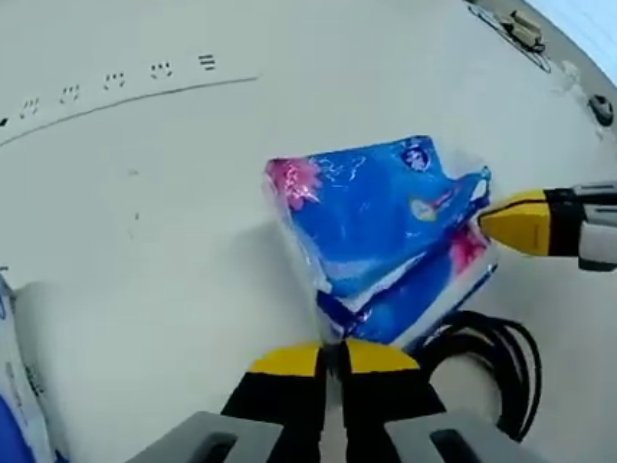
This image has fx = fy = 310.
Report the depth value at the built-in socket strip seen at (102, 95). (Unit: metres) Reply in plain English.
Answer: Along the camera's viewing axis, the built-in socket strip seen at (102, 95) is 0.181 m out.
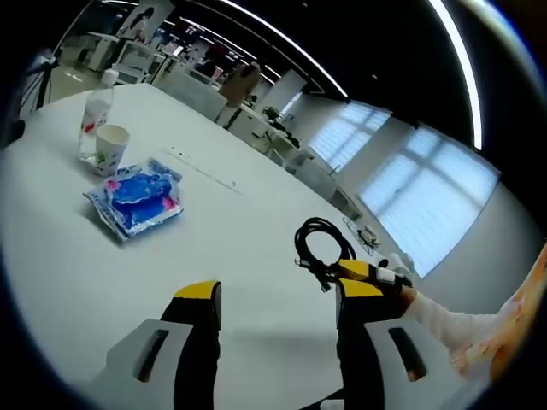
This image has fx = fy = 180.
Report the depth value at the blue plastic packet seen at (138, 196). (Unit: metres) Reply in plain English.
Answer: Along the camera's viewing axis, the blue plastic packet seen at (138, 196) is 0.224 m out.
